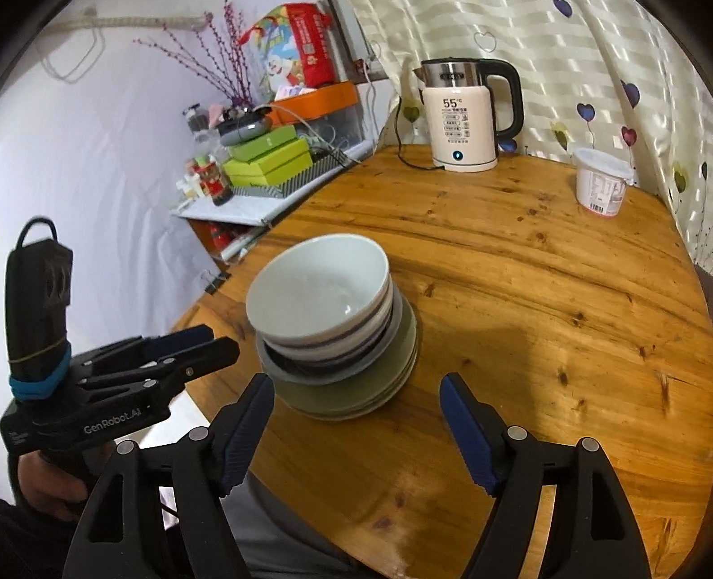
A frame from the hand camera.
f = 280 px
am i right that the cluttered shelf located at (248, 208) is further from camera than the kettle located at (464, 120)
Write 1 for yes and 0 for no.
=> 1
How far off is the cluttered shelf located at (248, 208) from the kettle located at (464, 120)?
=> 54.1 cm.
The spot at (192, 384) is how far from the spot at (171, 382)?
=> 22.3 cm.
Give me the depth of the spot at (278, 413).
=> 24.2 cm.
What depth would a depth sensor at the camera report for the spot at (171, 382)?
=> 11.5 cm.
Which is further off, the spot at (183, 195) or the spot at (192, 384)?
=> The spot at (183, 195).
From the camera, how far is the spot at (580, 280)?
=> 24.9 cm.
